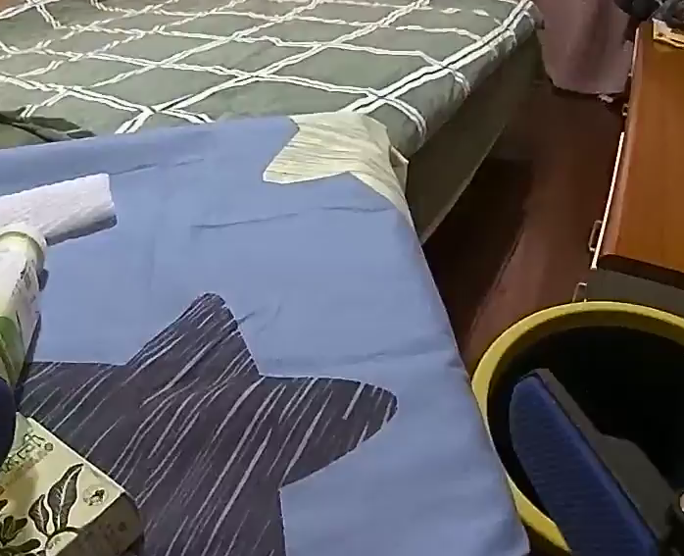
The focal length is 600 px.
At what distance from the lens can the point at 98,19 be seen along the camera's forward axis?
2069 millimetres

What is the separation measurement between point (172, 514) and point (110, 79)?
1.348m

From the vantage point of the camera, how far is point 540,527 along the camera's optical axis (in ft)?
0.961

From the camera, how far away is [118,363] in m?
0.334

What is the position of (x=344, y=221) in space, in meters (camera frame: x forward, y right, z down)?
(0.452, 0.002, -0.043)

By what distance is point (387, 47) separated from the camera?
1.479 m

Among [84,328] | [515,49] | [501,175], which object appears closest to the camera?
[84,328]

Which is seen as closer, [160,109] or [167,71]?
[160,109]

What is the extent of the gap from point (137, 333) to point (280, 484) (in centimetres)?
14.1

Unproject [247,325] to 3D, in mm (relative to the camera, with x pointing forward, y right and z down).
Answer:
(363, -57, 29)

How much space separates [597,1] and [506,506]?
286.9cm

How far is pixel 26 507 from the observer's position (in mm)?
216

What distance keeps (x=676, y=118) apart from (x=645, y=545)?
4.150 ft

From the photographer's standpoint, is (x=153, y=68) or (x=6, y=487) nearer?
(x=6, y=487)

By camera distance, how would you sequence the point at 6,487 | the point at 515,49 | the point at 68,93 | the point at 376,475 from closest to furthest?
the point at 6,487 < the point at 376,475 < the point at 68,93 < the point at 515,49

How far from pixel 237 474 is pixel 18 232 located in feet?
0.788

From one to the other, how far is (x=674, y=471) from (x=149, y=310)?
17.07 inches

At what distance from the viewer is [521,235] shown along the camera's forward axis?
2.010m

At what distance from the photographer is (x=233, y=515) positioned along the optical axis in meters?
0.257

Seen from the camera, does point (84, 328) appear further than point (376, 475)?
Yes

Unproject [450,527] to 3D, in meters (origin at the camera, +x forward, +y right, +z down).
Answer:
(0.252, 0.051, 0.112)

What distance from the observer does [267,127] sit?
552 millimetres

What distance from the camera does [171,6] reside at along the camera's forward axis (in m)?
2.163
